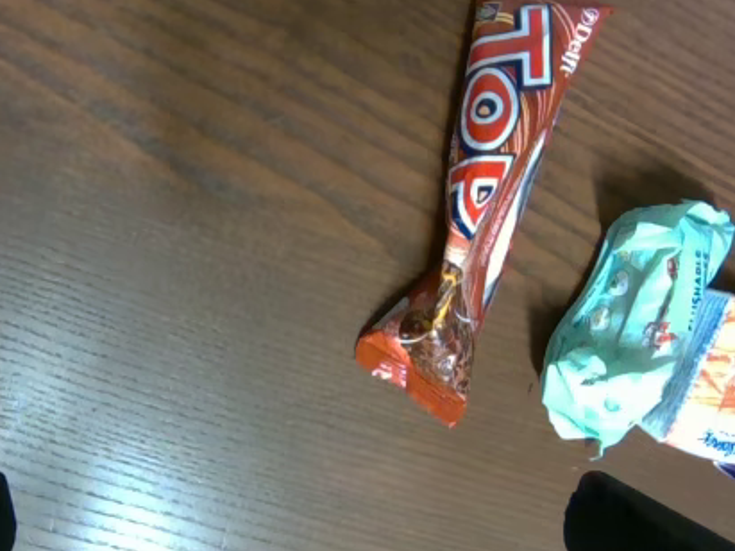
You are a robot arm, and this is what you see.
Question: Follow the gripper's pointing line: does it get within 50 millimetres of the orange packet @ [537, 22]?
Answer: nope

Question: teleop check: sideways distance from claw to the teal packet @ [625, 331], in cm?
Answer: 14.1 centimetres right

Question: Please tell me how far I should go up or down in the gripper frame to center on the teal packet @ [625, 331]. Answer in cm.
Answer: 4.7 centimetres down

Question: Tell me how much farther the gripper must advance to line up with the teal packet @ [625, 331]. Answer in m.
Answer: 0.141 metres

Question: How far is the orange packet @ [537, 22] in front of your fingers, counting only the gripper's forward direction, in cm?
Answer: 16.8 centimetres

